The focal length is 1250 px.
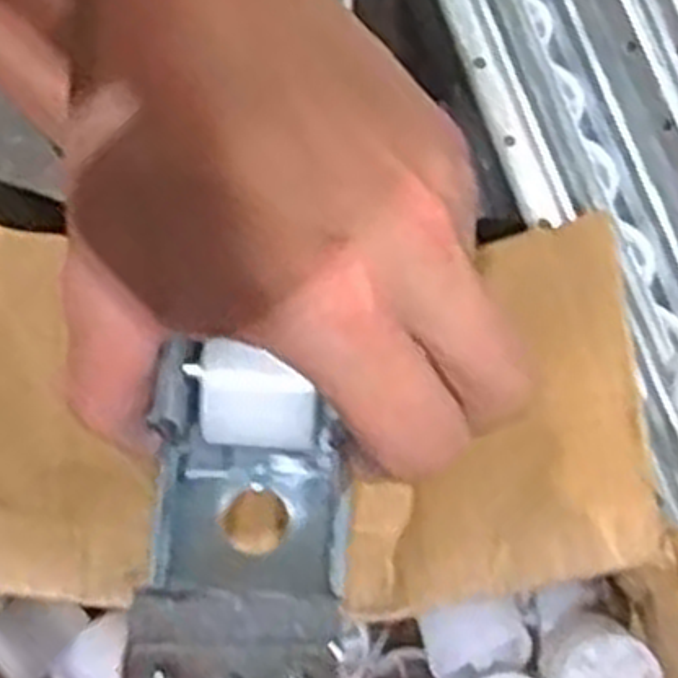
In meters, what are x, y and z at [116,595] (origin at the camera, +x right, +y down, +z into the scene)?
(-0.067, 0.076, 0.382)

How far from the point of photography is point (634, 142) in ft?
1.591

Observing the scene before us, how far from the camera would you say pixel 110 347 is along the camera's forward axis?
28.2 centimetres

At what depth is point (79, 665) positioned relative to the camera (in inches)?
17.17

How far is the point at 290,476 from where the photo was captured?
31.5 cm

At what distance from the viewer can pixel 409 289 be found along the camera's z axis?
261 mm

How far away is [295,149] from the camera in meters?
0.255

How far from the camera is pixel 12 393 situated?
1.348 feet

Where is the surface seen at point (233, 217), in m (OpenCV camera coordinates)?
(-0.021, -0.025, 0.253)

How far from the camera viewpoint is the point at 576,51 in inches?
19.66

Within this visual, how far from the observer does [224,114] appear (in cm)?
25.3

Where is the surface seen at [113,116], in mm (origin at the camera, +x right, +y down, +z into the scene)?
(-47, -47, 256)
